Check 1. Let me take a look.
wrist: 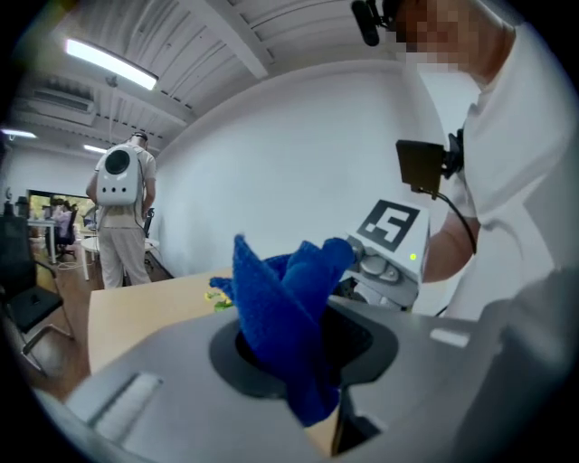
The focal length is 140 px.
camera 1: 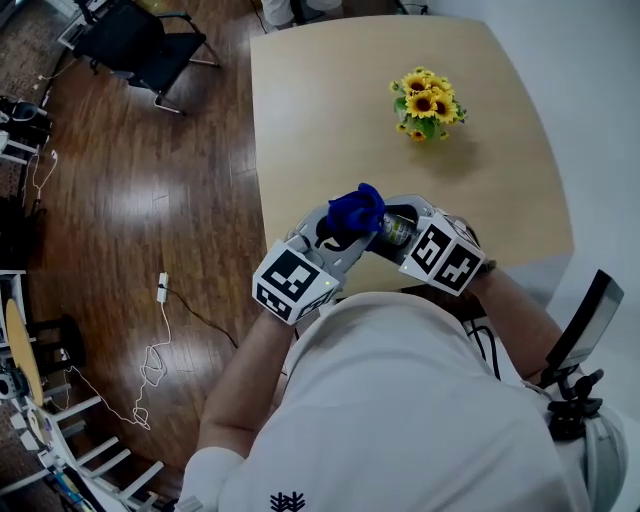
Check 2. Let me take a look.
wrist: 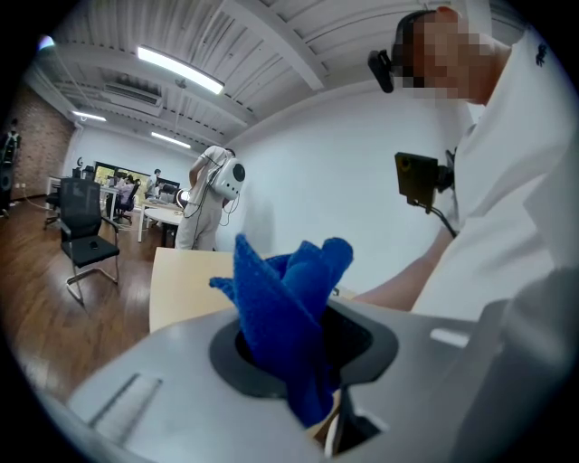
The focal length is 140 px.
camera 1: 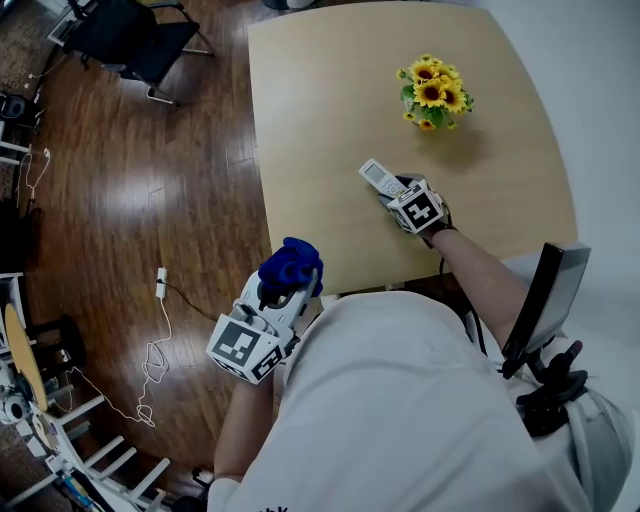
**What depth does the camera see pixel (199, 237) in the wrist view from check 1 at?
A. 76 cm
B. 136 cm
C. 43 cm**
B.

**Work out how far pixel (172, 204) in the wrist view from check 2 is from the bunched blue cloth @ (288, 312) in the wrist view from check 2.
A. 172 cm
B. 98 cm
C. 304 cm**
C.

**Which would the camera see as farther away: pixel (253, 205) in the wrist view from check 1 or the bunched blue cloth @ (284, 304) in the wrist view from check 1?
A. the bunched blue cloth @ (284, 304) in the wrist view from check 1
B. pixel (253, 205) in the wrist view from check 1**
B.

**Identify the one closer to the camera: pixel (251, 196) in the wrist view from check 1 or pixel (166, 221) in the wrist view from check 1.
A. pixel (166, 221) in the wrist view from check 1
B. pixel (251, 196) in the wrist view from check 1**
B.

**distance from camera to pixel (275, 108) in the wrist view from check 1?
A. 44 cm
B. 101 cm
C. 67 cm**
B.

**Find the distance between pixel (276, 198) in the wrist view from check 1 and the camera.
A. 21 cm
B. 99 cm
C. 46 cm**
B.

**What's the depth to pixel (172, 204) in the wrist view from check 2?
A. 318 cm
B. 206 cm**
B.

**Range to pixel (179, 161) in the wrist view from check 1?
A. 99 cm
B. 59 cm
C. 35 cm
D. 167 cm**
D.

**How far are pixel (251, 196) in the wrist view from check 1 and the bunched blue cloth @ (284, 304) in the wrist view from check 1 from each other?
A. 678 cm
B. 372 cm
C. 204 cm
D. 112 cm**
D.

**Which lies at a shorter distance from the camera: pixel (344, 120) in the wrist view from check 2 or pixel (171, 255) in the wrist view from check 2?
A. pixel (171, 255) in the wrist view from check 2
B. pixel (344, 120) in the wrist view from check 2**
A.

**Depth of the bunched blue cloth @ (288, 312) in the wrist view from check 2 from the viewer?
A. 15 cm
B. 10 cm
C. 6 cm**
C.

